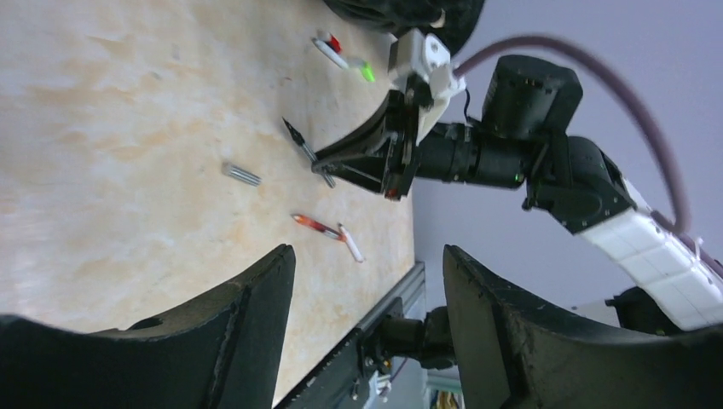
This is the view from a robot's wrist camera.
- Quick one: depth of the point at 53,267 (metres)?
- 0.184 m.
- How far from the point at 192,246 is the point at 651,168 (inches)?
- 32.2 in.
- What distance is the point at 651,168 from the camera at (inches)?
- 27.9 in.
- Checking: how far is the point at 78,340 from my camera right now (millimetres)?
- 42 mm.
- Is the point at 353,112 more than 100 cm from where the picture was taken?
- Nope.
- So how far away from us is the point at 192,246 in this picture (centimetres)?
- 26.5 cm.
